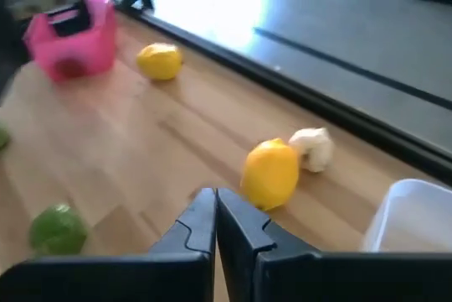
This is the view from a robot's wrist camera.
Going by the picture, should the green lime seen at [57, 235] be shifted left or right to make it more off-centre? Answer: Left.
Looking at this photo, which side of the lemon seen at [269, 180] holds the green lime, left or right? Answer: Left.
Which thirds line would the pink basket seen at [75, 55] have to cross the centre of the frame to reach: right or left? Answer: Right.
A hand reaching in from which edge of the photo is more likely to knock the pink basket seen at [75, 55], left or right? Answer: Left.
